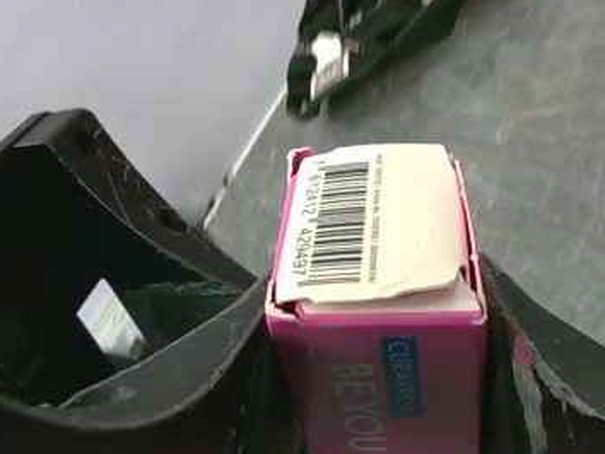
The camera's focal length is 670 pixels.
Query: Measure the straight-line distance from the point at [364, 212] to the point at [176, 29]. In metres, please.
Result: Best guess: 0.668m.
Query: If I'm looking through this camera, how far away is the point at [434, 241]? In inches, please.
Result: About 4.2in.
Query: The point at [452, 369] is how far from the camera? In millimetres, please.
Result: 107mm.
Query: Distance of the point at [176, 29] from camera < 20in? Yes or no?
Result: No.
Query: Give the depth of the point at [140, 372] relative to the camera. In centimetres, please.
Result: I'd estimate 8.9cm.
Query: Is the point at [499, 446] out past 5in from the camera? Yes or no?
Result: No.
